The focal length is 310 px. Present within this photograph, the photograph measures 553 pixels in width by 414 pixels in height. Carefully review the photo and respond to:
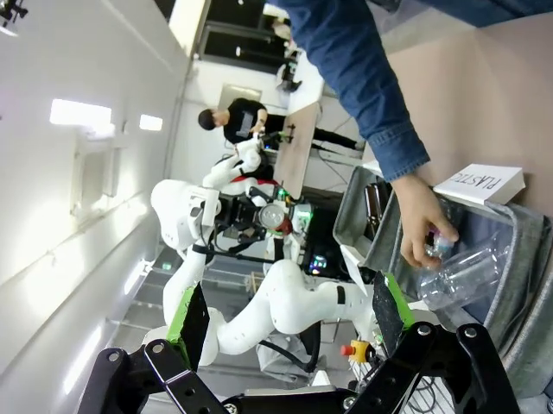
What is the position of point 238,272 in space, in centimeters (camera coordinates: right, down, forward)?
(-73.4, 112.0, 590.8)

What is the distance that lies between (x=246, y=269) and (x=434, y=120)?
217.01 inches

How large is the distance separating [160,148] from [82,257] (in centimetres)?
261.3

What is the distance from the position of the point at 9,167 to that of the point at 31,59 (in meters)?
0.70

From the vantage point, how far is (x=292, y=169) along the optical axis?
219.2 cm

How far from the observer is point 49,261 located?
6.409ft

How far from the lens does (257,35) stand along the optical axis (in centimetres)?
503.6

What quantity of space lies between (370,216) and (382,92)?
451 millimetres

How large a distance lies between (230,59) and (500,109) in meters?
5.47

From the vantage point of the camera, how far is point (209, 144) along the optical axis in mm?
5371

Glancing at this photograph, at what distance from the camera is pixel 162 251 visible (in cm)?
579.6

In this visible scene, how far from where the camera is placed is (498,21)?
16.40 inches

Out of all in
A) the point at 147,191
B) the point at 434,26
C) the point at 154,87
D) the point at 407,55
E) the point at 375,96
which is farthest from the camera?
the point at 147,191

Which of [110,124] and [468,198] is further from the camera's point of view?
[110,124]

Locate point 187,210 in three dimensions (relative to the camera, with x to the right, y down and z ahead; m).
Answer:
(-0.207, -0.008, 0.710)

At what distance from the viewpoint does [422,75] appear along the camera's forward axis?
698 mm

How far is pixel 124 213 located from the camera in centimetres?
358.6

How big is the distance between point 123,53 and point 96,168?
121.3 cm

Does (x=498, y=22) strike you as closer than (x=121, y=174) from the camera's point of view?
Yes

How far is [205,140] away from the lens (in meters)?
5.34

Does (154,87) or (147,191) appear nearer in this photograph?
(154,87)

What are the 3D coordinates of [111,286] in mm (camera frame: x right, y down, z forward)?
(-2028, 906, 3458)

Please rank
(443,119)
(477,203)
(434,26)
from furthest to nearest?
(434,26)
(443,119)
(477,203)
